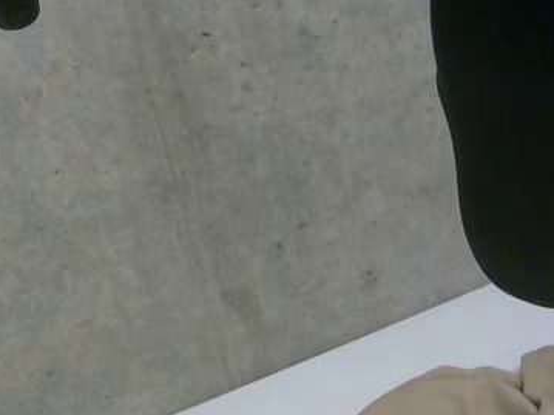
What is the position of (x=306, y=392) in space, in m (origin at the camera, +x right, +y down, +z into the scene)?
(0.032, 0.212, 0.707)

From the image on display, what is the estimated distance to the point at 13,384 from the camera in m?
0.642

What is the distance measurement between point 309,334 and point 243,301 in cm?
10.3

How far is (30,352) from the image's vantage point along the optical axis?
2.128 ft

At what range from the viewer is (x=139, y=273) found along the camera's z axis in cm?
69.7

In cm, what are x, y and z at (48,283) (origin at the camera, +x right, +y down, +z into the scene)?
(-25.6, 8.5, 65.4)

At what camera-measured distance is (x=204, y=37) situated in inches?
28.10

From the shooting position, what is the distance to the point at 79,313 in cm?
67.0

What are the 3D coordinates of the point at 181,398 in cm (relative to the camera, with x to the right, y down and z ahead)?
(-11.6, 23.2, 72.5)

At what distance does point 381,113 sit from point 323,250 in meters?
0.197

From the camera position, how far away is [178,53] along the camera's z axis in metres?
0.701

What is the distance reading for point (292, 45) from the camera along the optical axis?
2.499 feet

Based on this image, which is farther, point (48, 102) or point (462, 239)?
point (462, 239)

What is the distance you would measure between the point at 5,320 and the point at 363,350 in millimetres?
433

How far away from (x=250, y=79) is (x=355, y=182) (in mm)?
195

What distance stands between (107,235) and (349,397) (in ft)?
1.057

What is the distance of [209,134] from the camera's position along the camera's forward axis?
28.48 inches

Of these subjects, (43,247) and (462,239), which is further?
(462,239)

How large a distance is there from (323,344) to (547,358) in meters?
0.313

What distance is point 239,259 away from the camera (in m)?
0.749
